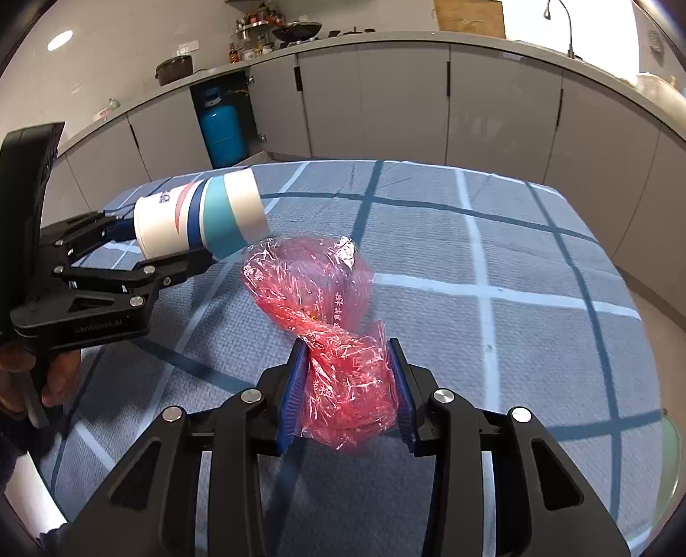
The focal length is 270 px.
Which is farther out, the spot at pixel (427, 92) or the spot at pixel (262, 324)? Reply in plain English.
Comparing how far the spot at pixel (427, 92) and the spot at pixel (262, 324) are from the camera, the farther is the spot at pixel (427, 92).
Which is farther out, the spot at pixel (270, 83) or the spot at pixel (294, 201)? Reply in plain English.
Comparing how far the spot at pixel (270, 83) and the spot at pixel (294, 201) are from the camera, the farther is the spot at pixel (270, 83).
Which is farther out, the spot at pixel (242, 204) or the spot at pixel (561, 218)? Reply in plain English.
Comparing how far the spot at pixel (242, 204) and the spot at pixel (561, 218) are from the camera, the farther is the spot at pixel (561, 218).
